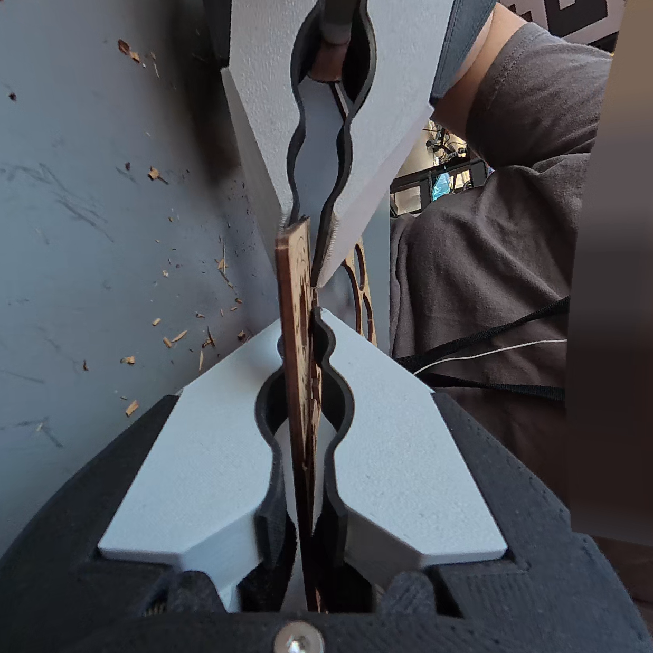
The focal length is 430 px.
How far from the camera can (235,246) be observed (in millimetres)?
166

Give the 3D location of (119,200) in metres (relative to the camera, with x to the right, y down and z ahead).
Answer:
(-0.058, -0.035, 0.120)

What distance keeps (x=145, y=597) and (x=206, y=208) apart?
0.127 m

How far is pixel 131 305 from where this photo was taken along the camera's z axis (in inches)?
4.66

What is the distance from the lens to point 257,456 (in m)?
0.078

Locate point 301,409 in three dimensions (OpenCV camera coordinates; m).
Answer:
(-0.006, 0.019, 0.095)

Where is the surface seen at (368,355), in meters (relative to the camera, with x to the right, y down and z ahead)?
(0.011, 0.008, 0.109)

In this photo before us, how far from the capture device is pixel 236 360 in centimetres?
10.6

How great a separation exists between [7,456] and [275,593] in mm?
68

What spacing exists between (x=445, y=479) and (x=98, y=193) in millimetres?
111

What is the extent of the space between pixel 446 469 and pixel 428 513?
11 millimetres

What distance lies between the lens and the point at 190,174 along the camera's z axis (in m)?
0.149

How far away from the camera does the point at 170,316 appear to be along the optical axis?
0.431ft

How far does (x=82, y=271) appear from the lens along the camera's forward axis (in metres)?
0.106

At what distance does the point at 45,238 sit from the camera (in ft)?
0.325

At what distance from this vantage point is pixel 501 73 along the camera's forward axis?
1.258 feet

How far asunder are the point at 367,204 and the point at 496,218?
0.958 ft
